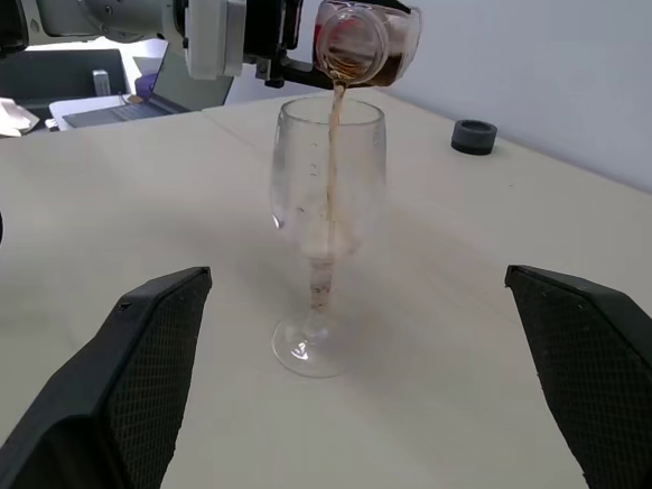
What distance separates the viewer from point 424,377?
1.004ft

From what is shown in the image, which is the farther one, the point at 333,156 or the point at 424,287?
the point at 424,287

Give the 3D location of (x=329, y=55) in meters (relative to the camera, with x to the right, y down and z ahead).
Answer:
(0.002, -0.109, 0.254)

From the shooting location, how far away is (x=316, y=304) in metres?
0.29

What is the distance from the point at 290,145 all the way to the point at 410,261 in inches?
8.89

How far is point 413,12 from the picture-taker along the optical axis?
25.9cm

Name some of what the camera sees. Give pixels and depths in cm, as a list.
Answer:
- drink [334, 149]: 22.3 cm

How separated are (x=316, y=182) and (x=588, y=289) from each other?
6.62 inches

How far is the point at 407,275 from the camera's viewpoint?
400 millimetres

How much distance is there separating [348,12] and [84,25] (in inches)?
6.63

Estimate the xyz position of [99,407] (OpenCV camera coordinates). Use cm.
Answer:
(-2.9, 2.1, 5.6)

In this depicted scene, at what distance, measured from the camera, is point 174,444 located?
8.0 centimetres

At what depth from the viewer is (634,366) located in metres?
0.07

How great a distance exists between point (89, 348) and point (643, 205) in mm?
647

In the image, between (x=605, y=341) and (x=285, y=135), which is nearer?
(x=605, y=341)

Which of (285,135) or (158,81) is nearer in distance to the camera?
(285,135)

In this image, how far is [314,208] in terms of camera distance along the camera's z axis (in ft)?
0.80

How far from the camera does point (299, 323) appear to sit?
342 millimetres
